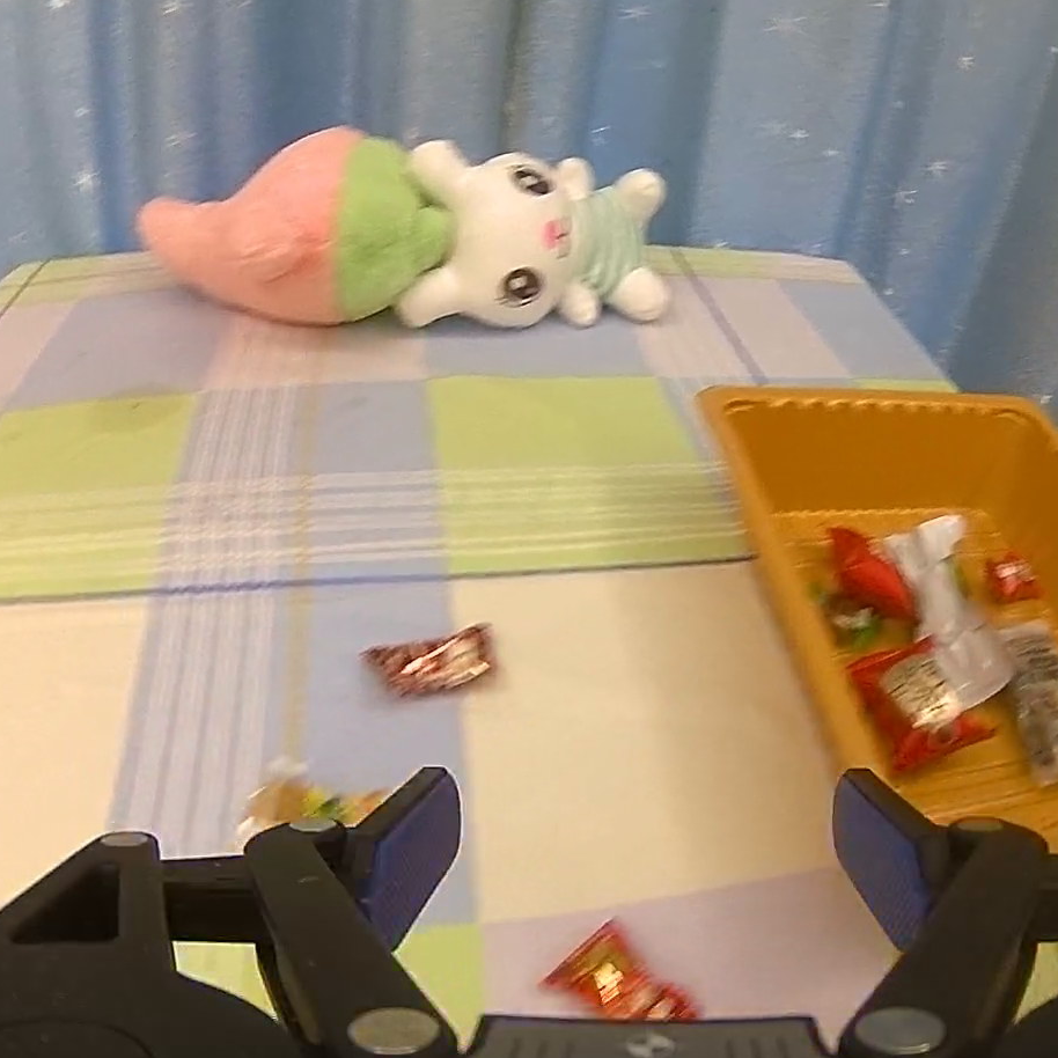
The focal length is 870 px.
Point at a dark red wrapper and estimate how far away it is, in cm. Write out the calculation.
Pixel: (431, 661)
Edges: (376, 677), (495, 650)
Apparent size = sqrt((495 - 376)^2 + (677 - 650)^2) = 122 px
Real size: about 5.2 cm
Distance = focal length * real size / apparent size = 870 * 5.2 / 122 = 37.1 cm
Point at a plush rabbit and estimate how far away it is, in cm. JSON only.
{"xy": [521, 248], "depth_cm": 53.9}
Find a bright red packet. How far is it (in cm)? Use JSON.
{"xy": [616, 977], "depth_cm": 25.8}
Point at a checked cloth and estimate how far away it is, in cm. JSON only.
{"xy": [93, 491], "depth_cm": 40.7}
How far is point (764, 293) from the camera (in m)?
0.686
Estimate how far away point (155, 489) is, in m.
0.416
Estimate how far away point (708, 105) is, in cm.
71.6
